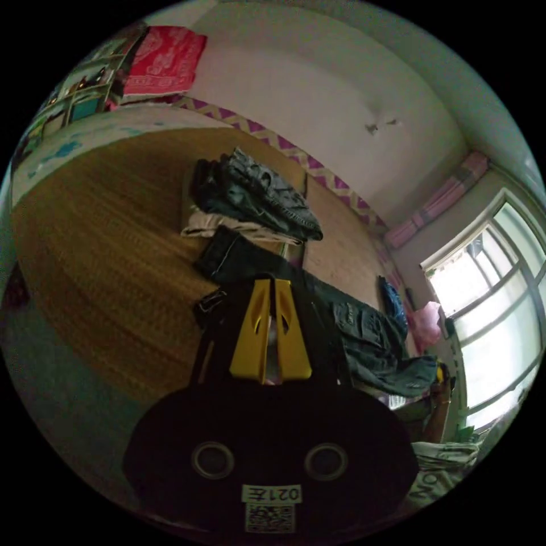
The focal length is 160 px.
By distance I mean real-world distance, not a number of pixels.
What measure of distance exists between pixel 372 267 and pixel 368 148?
157.6 cm

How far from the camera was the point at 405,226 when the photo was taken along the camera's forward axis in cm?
171.7

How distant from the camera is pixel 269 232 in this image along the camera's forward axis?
1.766ft

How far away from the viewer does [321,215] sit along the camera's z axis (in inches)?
41.45

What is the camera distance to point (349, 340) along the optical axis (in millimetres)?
535

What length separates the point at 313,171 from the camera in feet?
5.753

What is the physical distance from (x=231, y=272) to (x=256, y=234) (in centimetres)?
18.0

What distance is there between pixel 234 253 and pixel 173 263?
160mm

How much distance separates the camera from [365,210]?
6.591 feet

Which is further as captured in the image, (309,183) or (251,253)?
(309,183)

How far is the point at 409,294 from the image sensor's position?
1.559 meters

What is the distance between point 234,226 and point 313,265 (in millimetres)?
360

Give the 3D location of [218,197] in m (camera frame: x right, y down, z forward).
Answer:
(-0.160, -0.223, 0.398)

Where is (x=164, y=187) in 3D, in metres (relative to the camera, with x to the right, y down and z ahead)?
(-0.376, -0.305, 0.417)

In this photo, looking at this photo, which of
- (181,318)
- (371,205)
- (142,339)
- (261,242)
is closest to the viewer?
(142,339)

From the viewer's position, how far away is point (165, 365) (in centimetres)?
22.2

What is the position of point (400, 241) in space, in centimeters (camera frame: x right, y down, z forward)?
(174.9, -51.7, 183.5)

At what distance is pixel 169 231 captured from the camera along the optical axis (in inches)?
14.17

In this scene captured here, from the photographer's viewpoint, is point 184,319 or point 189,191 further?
point 189,191

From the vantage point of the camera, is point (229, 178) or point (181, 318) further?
point (229, 178)

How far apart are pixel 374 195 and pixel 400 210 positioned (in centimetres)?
50.9

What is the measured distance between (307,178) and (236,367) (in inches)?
73.58

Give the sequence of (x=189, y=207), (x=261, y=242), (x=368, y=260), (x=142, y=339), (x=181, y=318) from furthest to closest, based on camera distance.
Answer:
1. (x=368, y=260)
2. (x=261, y=242)
3. (x=189, y=207)
4. (x=181, y=318)
5. (x=142, y=339)
